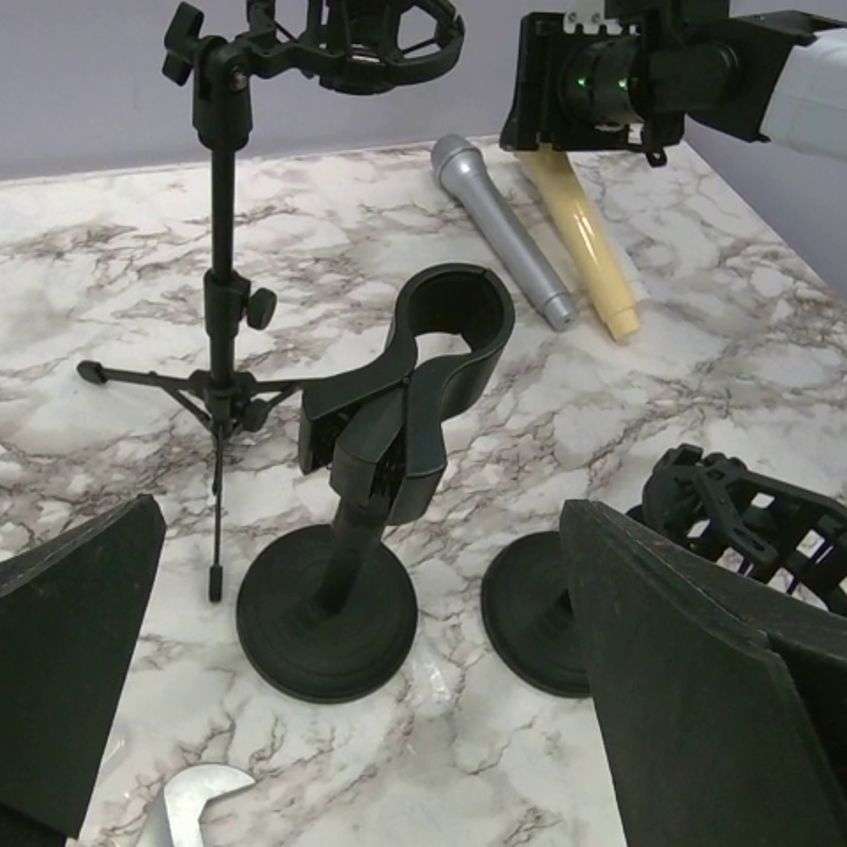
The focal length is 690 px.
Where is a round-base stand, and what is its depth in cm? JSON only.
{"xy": [524, 600], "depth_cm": 44.0}
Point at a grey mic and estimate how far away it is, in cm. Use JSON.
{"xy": [457, 163], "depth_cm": 65.5}
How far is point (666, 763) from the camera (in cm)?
9.3
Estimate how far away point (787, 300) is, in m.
0.703
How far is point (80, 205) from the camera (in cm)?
58.0
